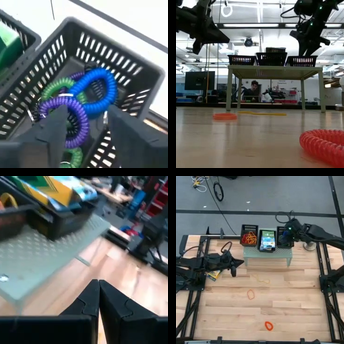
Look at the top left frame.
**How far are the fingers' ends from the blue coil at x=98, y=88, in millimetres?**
58 mm

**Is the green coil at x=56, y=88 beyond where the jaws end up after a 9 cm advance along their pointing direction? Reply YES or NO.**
NO

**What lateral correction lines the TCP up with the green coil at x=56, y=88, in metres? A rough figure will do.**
Left: 0.03 m

